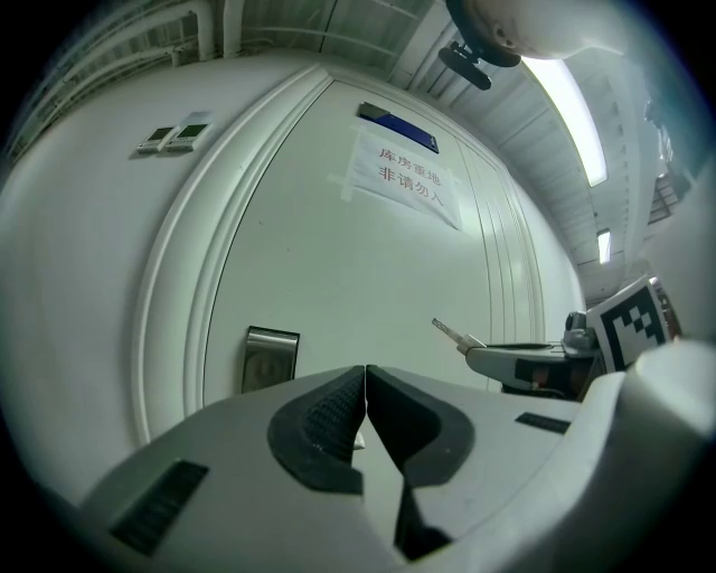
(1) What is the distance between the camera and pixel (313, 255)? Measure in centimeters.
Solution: Approximately 25.3 cm.
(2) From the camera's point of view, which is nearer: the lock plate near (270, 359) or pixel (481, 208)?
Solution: The lock plate near (270, 359).
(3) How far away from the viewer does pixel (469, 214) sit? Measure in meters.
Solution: Approximately 0.432 m.
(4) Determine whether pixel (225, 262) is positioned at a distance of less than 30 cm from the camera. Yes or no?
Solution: Yes.
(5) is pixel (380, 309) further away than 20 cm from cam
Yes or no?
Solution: Yes.
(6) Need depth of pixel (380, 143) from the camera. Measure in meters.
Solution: Approximately 0.368 m.
